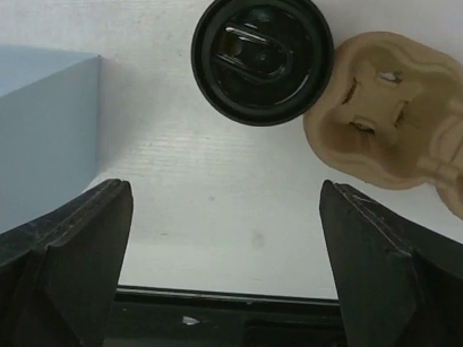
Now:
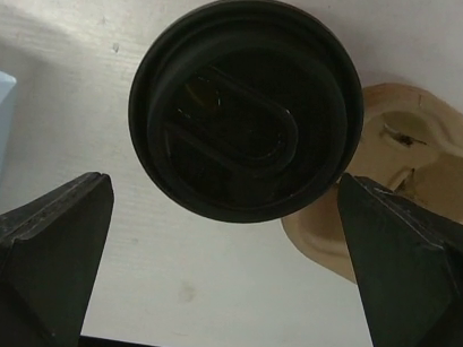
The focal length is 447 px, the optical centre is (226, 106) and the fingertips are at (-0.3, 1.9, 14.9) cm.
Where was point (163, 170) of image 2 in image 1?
[216, 88]
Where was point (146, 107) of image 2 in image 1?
[200, 54]
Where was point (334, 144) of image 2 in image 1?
[314, 54]
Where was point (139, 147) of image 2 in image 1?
[200, 80]
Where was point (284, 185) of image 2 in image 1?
[289, 87]
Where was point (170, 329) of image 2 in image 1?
[250, 276]
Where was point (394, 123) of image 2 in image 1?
[378, 64]
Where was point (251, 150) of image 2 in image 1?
[265, 69]
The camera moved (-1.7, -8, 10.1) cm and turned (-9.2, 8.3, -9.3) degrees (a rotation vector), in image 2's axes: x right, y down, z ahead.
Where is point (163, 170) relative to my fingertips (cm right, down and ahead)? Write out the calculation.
Match in image 1: (216, 88)
Lens distortion: small
Without the rotation = (216, 88) rotated by (9.2, -8.3, 9.3) degrees = (159, 8)
Shift in y = 8 − 170 = -162 px
Pixels from centre = 8 − 106 = -98 px
Depth = (focal length × move down − pixels from centre × move ahead) ÷ shift = (447 × (-8) − (-98) × 10.1) ÷ (-162) = (-3576 − (-989.8)) ÷ (-162) = -2586.2 ÷ (-162) = 16.0 cm
Right of the camera = (x − centre x) × depth ÷ focal length = (163 − 226) × 16.0 ÷ 447 = -2.3 cm
Down from the camera = (y − centre y) × depth ÷ focal length = (170 − 106) × 16.0 ÷ 447 = 2.3 cm
From the fingertips = (right, down, depth) − fingertips = (-2.3, 2.3, 16.0) − (-0.3, 1.9, 14.9) = (-2.0, 0.4, 1.1) cm
Would the fingertips close on that exact spot? maybe
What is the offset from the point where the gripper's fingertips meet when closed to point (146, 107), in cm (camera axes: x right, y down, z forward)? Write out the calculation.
Match in image 1: (200, 54)
Lens distortion: small
Without the rotation = (200, 54) rotated by (9.2, -8.3, 9.3) degrees = (147, -31)
Shift in y = -31 − 107 = -138 px
Pixels from centre = -31 − 106 = -137 px
Depth = (focal length × move down − pixels from centre × move ahead) ÷ shift = (447 × (-8) − (-137) × 10.1) ÷ (-138) = (-3576 − (-1383.7)) ÷ (-138) = -2192.3 ÷ (-138) = 15.9 cm
Right of the camera = (x − centre x) × depth ÷ focal length = (146 − 226) × 15.9 ÷ 447 = -2.8 cm
Down from the camera = (y − centre y) × depth ÷ focal length = (107 − 106) × 15.9 ÷ 447 = 0.0 cm
From the fingertips = (right, down, depth) − fingertips = (-2.8, 0.0, 15.9) − (-0.3, 1.9, 14.9) = (-2.5, -1.9, 1.0) cm
Would the fingertips close on that exact spot? no
